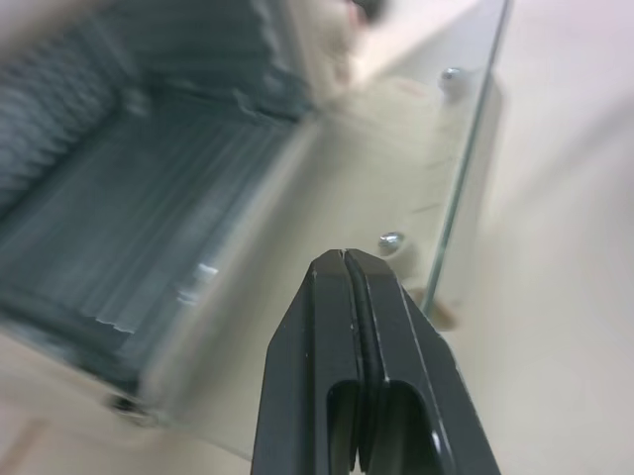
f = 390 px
Work out how far point (212, 162) is from the camera's viewpoint. In cm, please. Answer: 22.5 cm
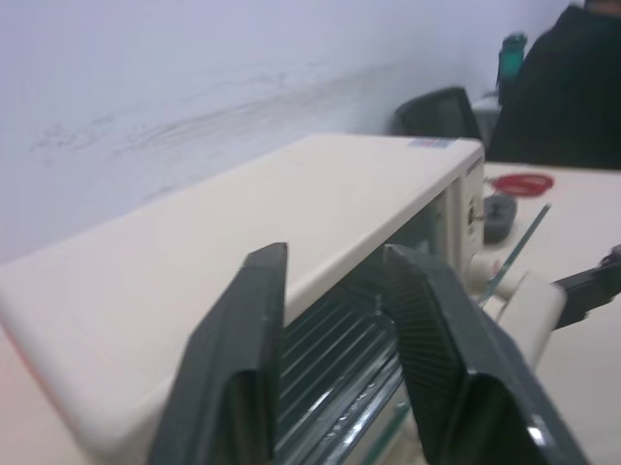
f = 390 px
Work out how far point (217, 347) is from the camera's viewpoint. In cm, please. Answer: 6.1 cm
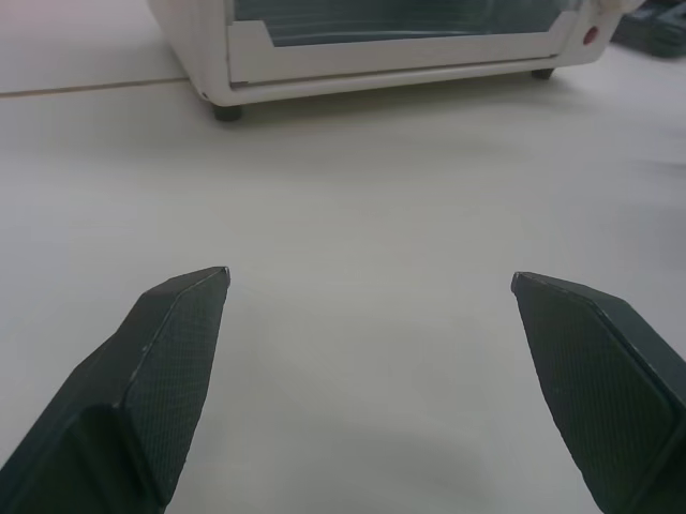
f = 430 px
Work out how far point (660, 348) is from the camera's viewpoint. In cm, please. Answer: 6.4 cm
